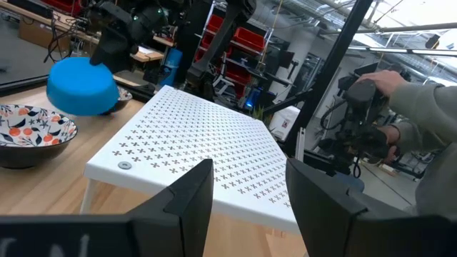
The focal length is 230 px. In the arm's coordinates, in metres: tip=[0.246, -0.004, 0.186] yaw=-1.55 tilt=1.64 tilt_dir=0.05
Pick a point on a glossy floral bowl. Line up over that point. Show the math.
Glossy floral bowl: pixel (38, 131)
Going straight down, the gripper lands: below the image
Offset right in the image ≈ -0.257 m
Offset up in the image ≈ 0.228 m
Image right, in the arm's axes = (cos(yaw), sin(yaw)) = (cos(-1.55), sin(-1.55)) = (0.021, -1.000)
Image up, in the arm's axes = (-sin(yaw), cos(yaw)) = (1.000, 0.021)
Move = offset right × image right + offset up × image up = -0.257 × (0.021, -1.000) + 0.228 × (1.000, 0.021) = (0.223, 0.262) m
New position = tip + move = (0.246, -0.004) + (0.223, 0.262) = (0.469, 0.258) m
Length of the move = √(0.223² + 0.262²) = 0.344 m
Lined up already (within 0.02 m)? 0.344 ≥ 0.02, so no
